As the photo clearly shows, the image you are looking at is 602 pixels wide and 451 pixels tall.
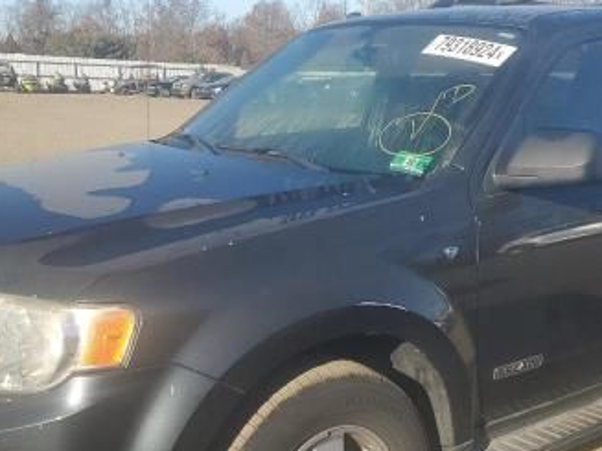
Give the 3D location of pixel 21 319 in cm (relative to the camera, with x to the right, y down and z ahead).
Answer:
(-69, 24, 223)

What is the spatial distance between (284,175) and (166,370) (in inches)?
38.6

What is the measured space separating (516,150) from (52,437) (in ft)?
5.61

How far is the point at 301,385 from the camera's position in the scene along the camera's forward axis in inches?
97.3

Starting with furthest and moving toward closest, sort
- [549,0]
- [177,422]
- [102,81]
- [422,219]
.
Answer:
[102,81] → [549,0] → [422,219] → [177,422]

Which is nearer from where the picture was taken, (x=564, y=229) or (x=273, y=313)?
(x=273, y=313)

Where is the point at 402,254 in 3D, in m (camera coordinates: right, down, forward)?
(0.31, 0.09, 2.65)

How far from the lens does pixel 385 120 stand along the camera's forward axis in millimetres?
3243

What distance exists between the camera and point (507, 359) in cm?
297

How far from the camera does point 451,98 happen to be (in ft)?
10.4

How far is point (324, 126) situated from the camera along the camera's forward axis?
341 centimetres

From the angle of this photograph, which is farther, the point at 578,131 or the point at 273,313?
the point at 578,131

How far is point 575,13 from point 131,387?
7.69 feet

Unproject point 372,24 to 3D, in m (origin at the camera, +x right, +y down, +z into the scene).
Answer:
(0.32, -0.87, 3.91)

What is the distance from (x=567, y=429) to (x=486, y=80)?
1.31 m

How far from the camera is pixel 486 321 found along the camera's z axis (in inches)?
113

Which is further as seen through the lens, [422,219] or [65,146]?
[65,146]

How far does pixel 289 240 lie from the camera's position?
8.10 ft

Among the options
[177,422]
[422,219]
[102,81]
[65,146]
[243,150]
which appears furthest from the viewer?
[102,81]

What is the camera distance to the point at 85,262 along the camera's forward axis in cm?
226

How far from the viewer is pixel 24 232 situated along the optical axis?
7.96 ft

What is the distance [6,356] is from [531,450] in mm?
1802

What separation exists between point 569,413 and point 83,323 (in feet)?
6.34
